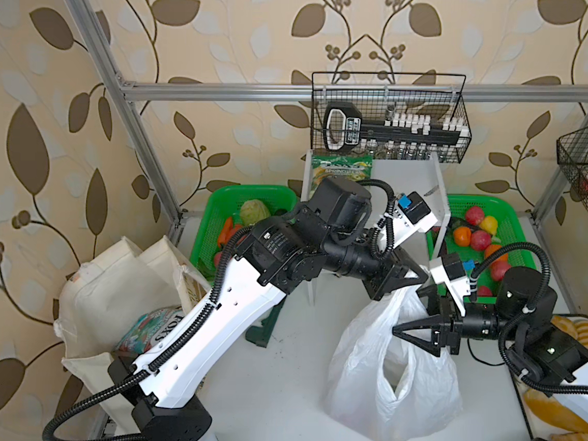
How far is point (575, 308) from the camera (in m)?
1.060
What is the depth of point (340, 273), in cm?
51.8
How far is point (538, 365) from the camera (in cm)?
52.2
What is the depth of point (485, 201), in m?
1.146
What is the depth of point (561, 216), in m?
1.159
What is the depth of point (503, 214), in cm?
112.7
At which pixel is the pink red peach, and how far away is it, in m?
(481, 240), 1.082 m
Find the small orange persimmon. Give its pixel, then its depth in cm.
(462, 235), 110.3 cm
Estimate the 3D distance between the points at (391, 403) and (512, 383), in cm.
39.2
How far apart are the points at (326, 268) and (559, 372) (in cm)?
33.8
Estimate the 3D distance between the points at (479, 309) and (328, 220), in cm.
29.5
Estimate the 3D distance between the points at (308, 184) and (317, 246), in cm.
37.2
